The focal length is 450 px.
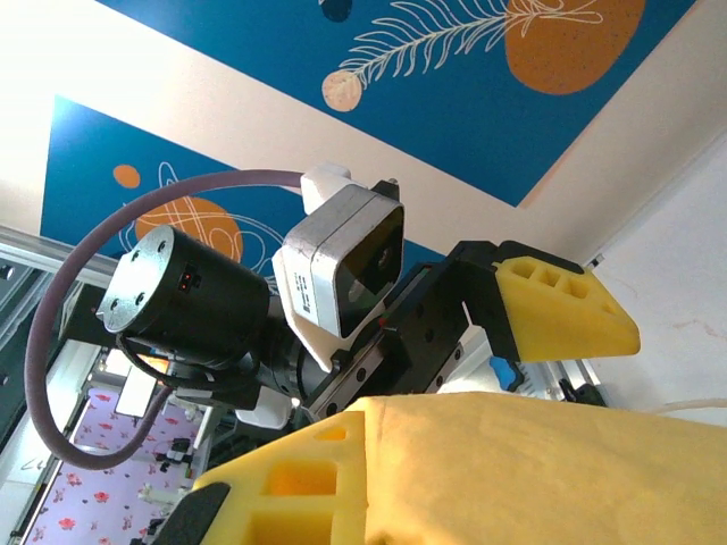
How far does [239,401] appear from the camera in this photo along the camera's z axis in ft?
0.909

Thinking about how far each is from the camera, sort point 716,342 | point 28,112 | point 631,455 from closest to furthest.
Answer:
point 631,455
point 716,342
point 28,112

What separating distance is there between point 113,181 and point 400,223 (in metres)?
0.584

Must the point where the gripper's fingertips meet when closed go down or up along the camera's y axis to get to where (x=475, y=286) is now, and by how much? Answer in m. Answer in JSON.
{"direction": "up", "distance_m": 0.027}

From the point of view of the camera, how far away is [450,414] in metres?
0.072

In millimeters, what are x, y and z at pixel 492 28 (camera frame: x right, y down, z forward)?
(148, -276, 501)

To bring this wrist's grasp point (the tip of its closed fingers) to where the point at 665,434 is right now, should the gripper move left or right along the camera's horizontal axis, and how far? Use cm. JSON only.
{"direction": "right", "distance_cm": 4.4}

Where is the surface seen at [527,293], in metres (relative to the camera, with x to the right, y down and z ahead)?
(0.074, 0.009, 0.199)

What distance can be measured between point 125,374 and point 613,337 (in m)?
3.873

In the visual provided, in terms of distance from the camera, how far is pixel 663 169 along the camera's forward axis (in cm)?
63.1

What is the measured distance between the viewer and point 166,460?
3493 mm

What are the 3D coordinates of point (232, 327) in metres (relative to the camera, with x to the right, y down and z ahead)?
(-0.062, 0.026, 0.215)

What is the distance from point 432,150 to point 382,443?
0.568 meters

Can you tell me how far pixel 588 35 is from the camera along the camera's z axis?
50.9cm

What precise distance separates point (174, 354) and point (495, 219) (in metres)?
0.560

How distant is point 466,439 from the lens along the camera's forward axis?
2.59 inches

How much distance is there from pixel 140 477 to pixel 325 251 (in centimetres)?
413.6

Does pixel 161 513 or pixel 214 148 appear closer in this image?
pixel 214 148

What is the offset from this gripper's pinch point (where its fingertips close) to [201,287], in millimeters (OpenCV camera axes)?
(-73, -27, 107)

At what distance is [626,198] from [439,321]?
1.930ft

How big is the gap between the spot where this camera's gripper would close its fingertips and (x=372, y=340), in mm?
104

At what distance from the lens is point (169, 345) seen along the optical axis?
8.00 inches

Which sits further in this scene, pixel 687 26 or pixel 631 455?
pixel 687 26

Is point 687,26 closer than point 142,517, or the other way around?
point 687,26

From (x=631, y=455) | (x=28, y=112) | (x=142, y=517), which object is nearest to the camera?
(x=631, y=455)

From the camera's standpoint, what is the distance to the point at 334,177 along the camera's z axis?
0.591 feet

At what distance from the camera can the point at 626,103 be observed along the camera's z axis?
56.4 centimetres
